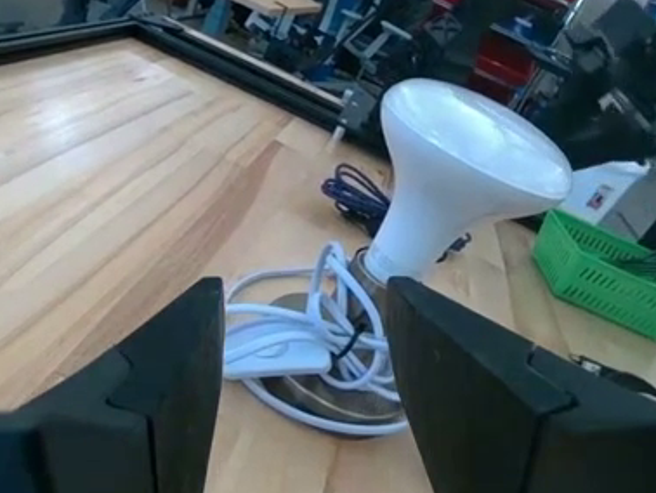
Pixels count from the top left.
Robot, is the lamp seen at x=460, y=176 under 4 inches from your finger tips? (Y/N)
N
